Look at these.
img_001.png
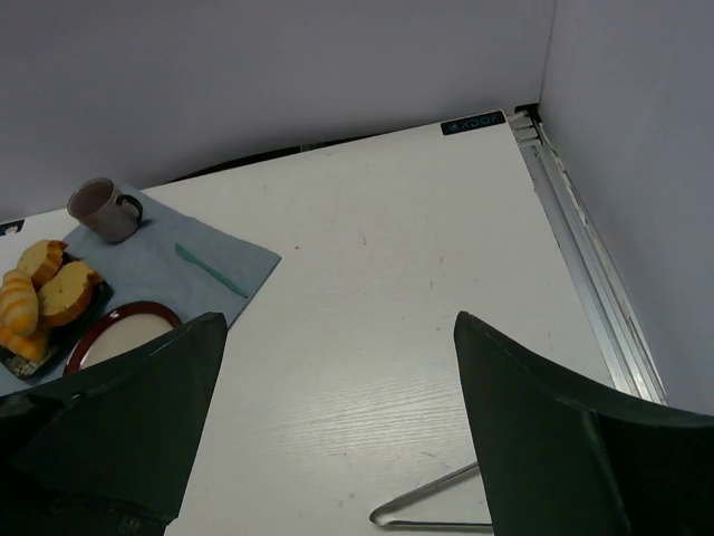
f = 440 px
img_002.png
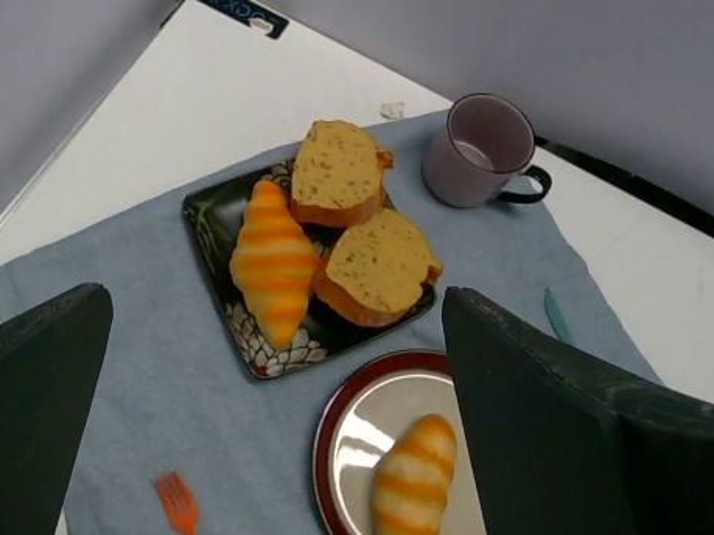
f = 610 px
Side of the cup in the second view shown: right.
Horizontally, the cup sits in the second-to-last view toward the left.
